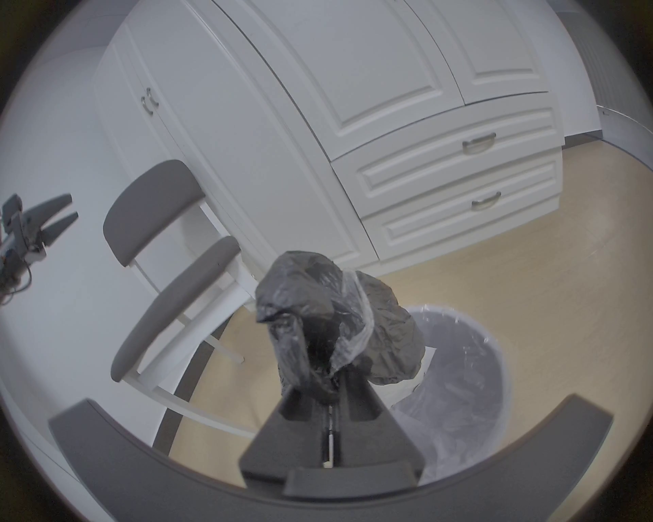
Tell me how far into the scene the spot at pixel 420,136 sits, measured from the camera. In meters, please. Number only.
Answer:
0.344
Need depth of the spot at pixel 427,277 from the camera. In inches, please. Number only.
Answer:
21.3
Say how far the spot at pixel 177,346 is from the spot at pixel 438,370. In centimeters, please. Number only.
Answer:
43.0
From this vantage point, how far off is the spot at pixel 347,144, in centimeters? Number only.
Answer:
39.9
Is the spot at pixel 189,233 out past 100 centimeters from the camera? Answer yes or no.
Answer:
no
